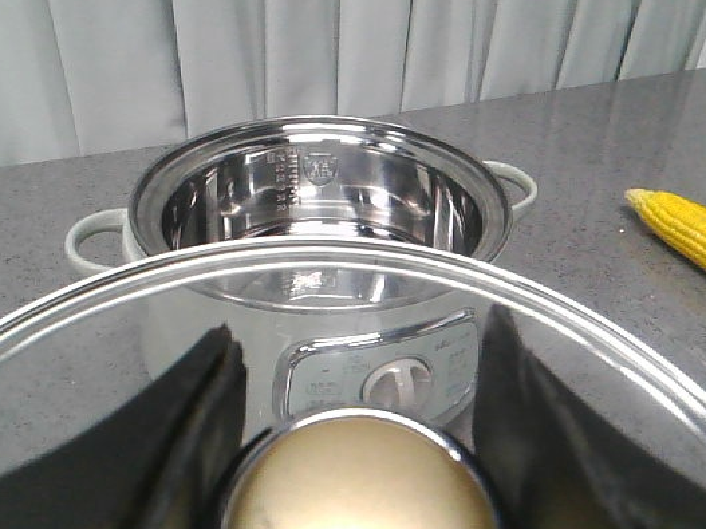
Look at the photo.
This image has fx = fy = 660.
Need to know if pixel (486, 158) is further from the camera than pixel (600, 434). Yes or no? yes
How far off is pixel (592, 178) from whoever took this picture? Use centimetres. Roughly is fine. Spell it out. seventy-three centimetres
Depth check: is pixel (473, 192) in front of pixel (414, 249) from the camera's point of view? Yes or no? no
